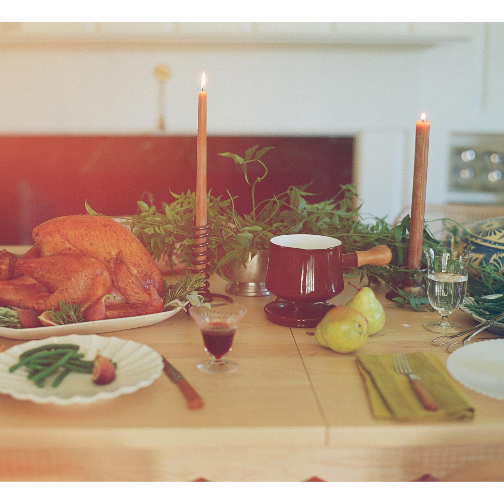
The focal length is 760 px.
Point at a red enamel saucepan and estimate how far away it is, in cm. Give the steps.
Position in the image: (310, 276)
Edge pixels: (264, 306), (383, 245)
Size in pixels = sqrt((383 - 264)^2 + (306 - 245)^2) = 134 px
Actual size ≈ 22.3 cm
Depth = focal length * actual size / size in pixels = 760 * 22.3 / 134 = 126.5 cm
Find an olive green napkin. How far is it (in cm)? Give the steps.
Position in the image: (402, 393)
Edge pixels: (359, 373), (474, 407)
Size in pixels = sqrt((474 - 359)^2 + (407 - 373)^2) = 120 px
Actual size ≈ 16.0 cm
Depth = focal length * actual size / size in pixels = 760 * 16.0 / 120 = 101.3 cm
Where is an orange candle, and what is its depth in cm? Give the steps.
Position in the image: (201, 174)
Edge pixels: (199, 269), (203, 72)
Size in pixels = sqrt((203 - 199)^2 + (269 - 72)^2) = 197 px
Actual size ≈ 35.3 cm
Depth = focal length * actual size / size in pixels = 760 * 35.3 / 197 = 136.2 cm
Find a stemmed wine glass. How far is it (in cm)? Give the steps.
Position in the image: (446, 284)
Edge pixels: (444, 333), (448, 248)
Size in pixels = sqrt((448 - 444)^2 + (333 - 248)^2) = 85 px
Actual size ≈ 14.4 cm
Depth = focal length * actual size / size in pixels = 760 * 14.4 / 85 = 128.8 cm
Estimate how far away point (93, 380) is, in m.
1.007
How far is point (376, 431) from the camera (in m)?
0.933
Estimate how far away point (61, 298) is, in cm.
122.4
